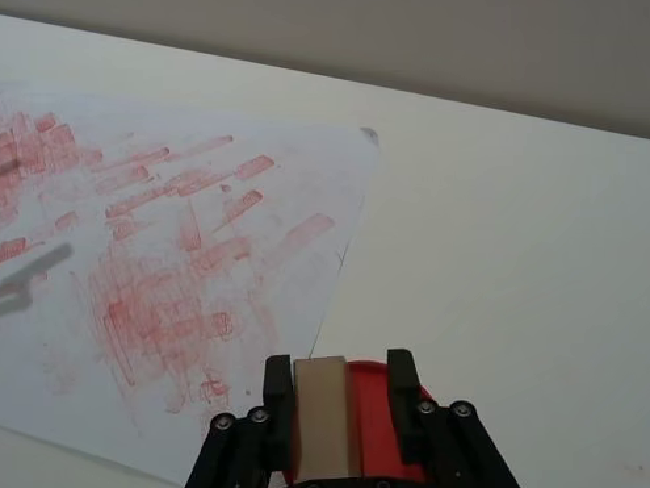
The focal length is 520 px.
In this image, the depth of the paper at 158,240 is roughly 10.7 inches.
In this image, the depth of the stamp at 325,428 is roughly 6.0 inches.
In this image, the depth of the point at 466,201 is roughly 10.3 inches.
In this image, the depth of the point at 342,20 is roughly 11.9 inches.
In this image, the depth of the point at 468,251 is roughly 9.7 inches.
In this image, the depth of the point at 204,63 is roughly 13.6 inches.
